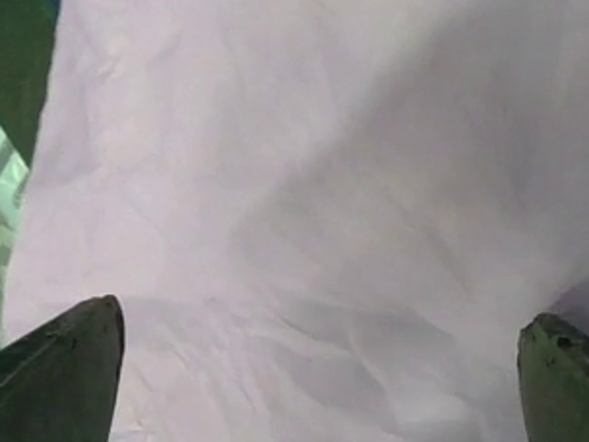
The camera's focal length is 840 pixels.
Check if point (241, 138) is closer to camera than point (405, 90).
No.

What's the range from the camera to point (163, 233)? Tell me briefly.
8 inches or so.

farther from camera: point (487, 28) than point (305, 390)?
No.

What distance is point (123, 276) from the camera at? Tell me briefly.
The camera is 8 inches from point (123, 276).

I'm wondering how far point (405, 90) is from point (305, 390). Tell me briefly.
Around 3 inches.

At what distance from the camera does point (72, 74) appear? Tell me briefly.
That's 8 inches.

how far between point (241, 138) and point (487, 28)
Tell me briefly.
About 2 inches.

